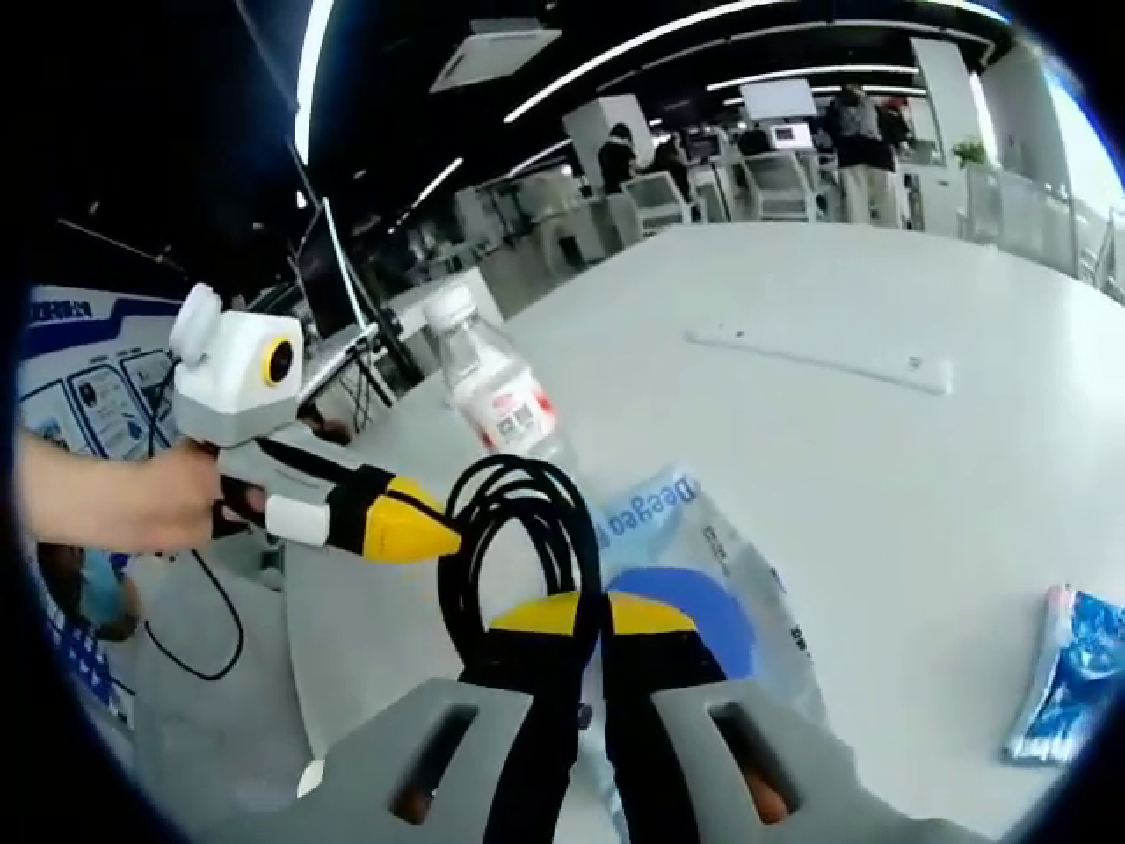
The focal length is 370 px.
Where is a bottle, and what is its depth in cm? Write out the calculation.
Position in the image: (494, 391)
Edges: (463, 416), (528, 365)
Apparent size = √((528 - 463)² + (416 - 365)²) = 83 px
True size ≈ 5.4 cm
Depth = focal length × true size / apparent size = 370 × 5.4 / 83 = 24.1 cm
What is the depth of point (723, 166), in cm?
259.9
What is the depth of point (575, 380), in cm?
43.7
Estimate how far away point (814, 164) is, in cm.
187.0
